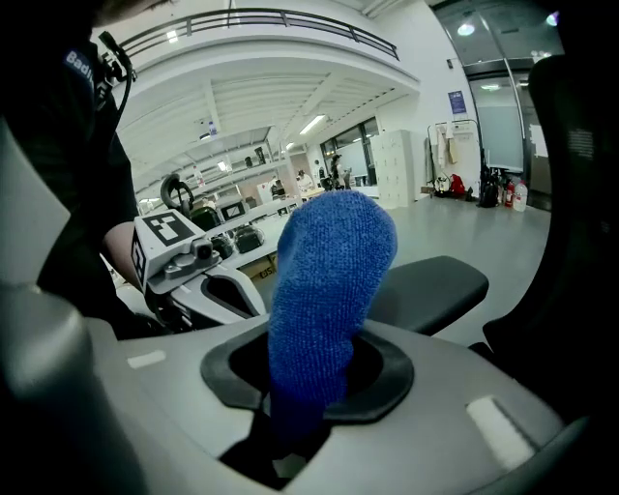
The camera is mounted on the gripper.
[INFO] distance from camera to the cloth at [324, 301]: 0.2 feet
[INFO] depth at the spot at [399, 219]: 6.9 feet
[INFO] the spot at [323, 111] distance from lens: 9.7 feet
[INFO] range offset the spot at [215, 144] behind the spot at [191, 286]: 3.2 feet
